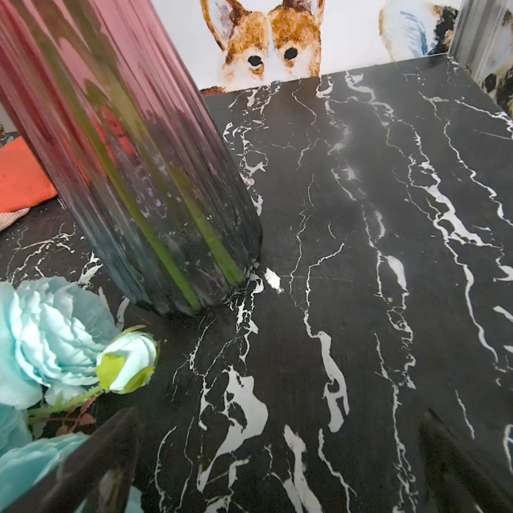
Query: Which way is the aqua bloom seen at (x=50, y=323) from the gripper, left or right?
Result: Confirmed: left.
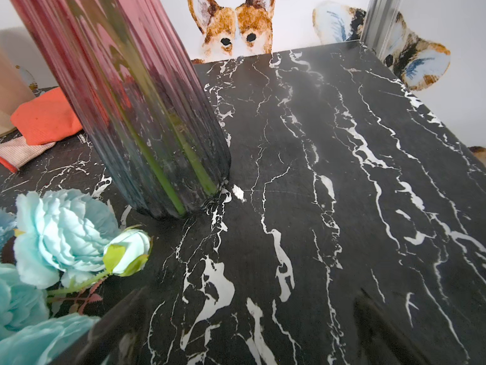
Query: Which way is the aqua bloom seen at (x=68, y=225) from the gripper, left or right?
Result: Confirmed: left.
